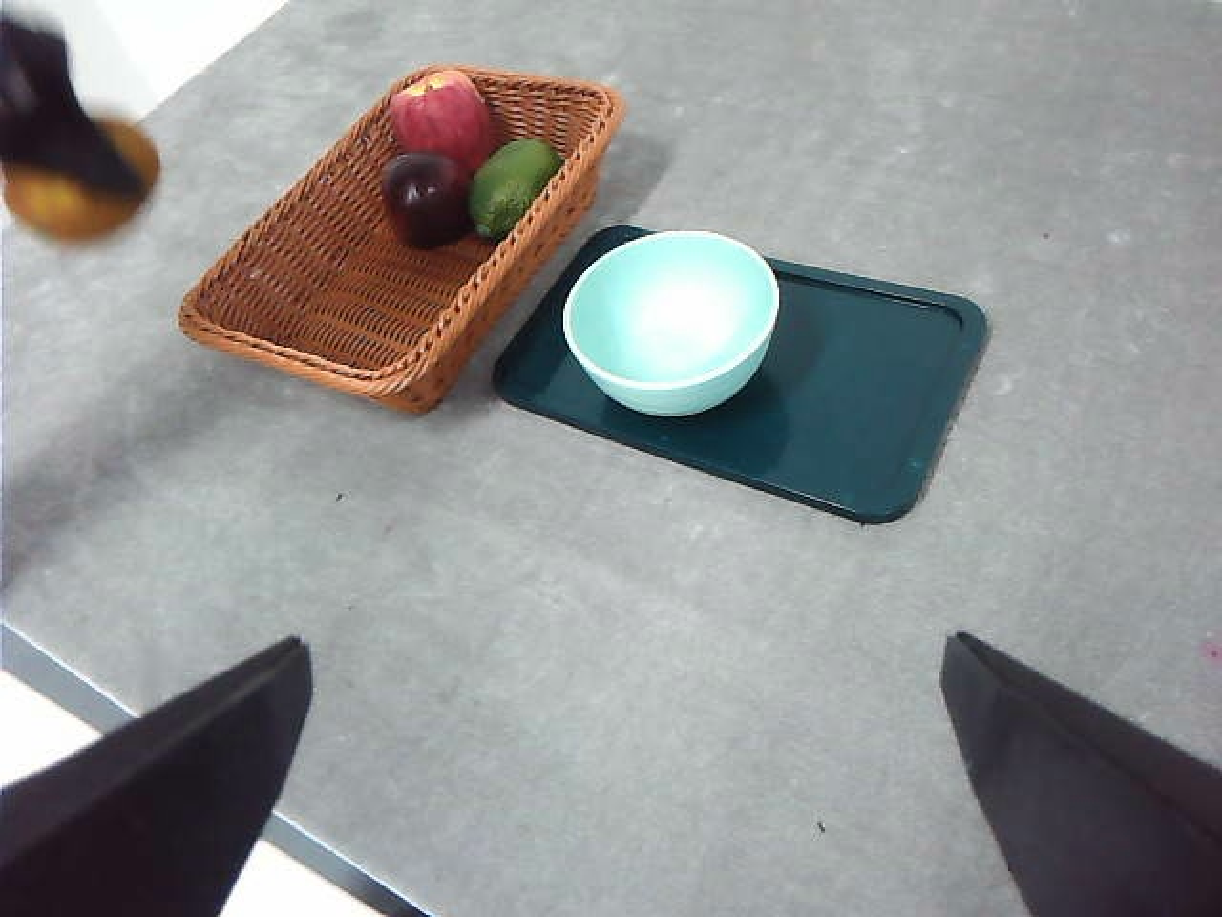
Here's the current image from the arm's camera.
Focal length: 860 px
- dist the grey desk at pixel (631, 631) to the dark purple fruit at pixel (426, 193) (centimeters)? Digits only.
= 32
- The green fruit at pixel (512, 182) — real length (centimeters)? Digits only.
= 8
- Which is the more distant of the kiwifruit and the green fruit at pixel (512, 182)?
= green fruit
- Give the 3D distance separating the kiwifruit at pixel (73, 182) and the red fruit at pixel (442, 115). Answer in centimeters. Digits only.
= 27
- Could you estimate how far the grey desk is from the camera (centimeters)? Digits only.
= 43
